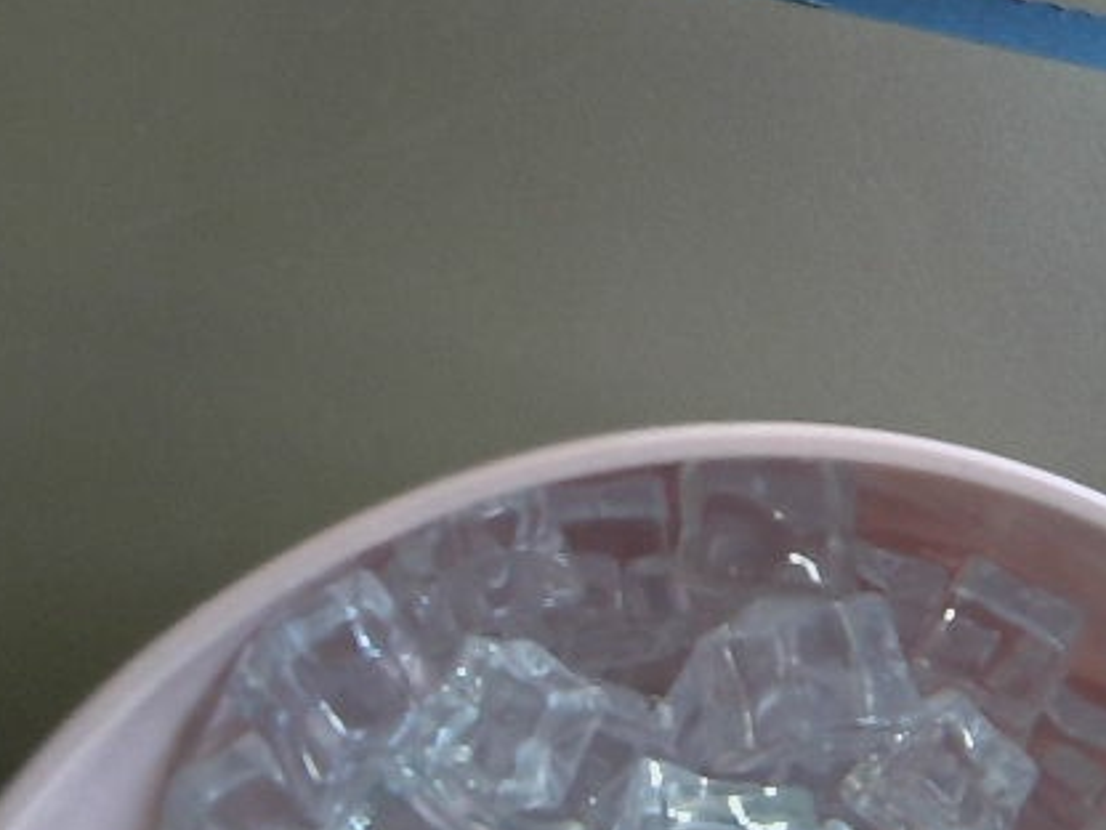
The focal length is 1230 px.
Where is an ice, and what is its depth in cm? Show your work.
Position in the image: (1000, 642)
Opposite edges: (974, 694), (1027, 587)
Size in the image = √((1027 - 974)² + (694 - 587)²) = 119 px
Actual size ≈ 1.9 cm
Distance = focal length × actual size / size in the image = 1230 × 1.9 / 119 = 19.6 cm
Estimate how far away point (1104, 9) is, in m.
0.235
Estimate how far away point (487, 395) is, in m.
0.230
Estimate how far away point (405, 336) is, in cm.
22.8
